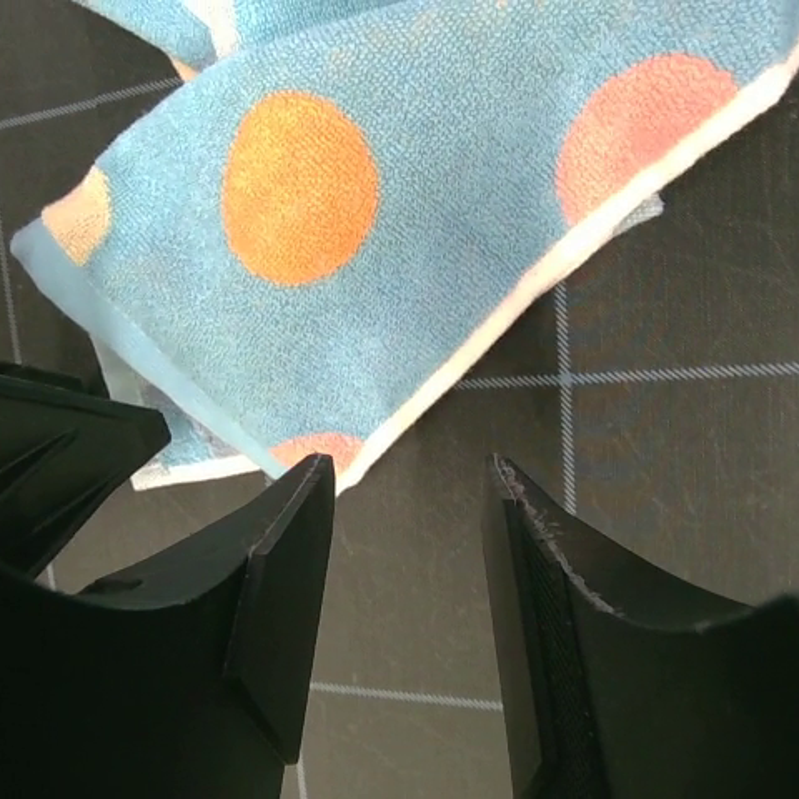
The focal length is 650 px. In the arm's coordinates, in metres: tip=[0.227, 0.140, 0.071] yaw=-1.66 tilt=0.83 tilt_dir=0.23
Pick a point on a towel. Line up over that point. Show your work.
Towel: pixel (317, 233)
Going straight down, the gripper lands at: (471, 437)
Gap right in the picture ≈ -0.036 m
Gap up in the picture ≈ 0.060 m
Picture right, in the arm's axes = (cos(yaw), sin(yaw)) = (cos(-1.66), sin(-1.66)) = (-0.089, -0.996)
Picture up, in the arm's axes = (-sin(yaw), cos(yaw)) = (0.996, -0.089)
Move = gap right · picture right + gap up · picture up = -0.036 · (-0.089, -0.996) + 0.060 · (0.996, -0.089) = (0.063, 0.031) m
Goal = tip + move = (0.227, 0.140) + (0.063, 0.031) = (0.290, 0.171) m
Length of the move = √(0.063² + 0.031²) = 0.070 m
Already lined up (within 0.02 m)? 0.070 ≥ 0.02, so no
